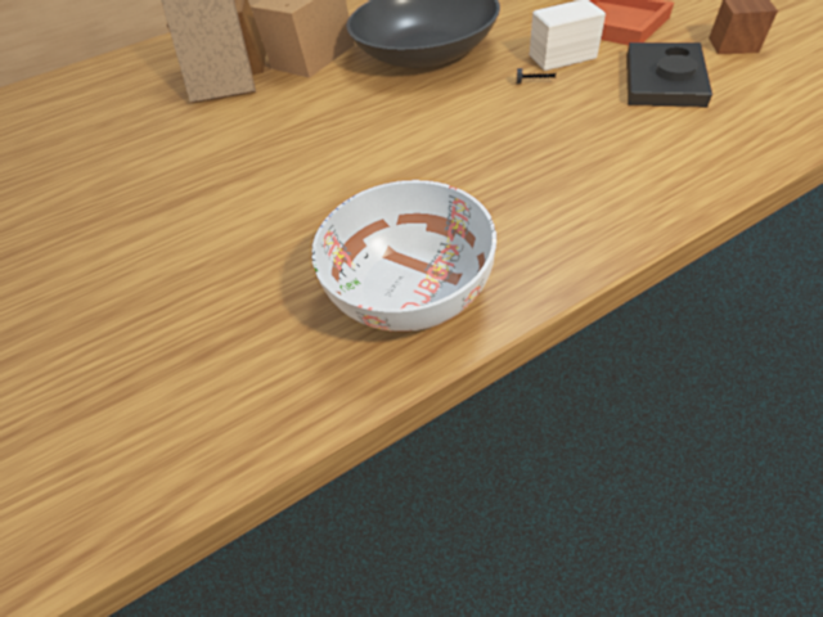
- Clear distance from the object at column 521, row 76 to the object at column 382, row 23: 0.043 meters
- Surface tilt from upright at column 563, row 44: 0°
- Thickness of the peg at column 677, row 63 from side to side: 0.028 meters
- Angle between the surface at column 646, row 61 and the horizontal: 0°
